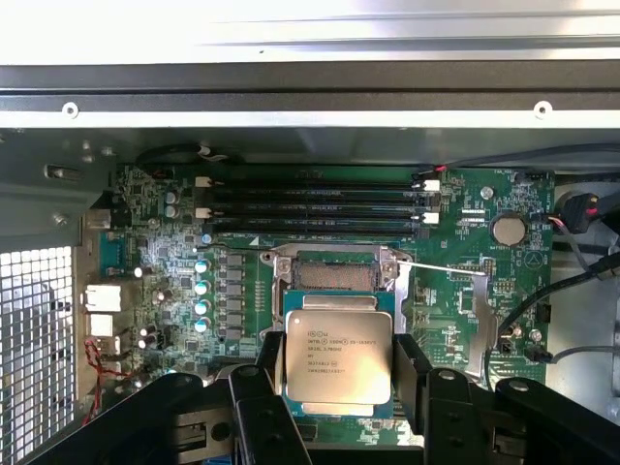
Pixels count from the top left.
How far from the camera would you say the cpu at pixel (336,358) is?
That's 14.2 centimeters.
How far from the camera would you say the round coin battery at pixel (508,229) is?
That's 25.0 centimeters.
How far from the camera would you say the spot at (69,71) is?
That's 11.4 centimeters.
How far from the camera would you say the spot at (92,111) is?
That's 11.5 centimeters.
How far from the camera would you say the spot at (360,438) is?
That's 26.9 centimeters.
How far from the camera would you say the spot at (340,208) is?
That's 26.1 centimeters.
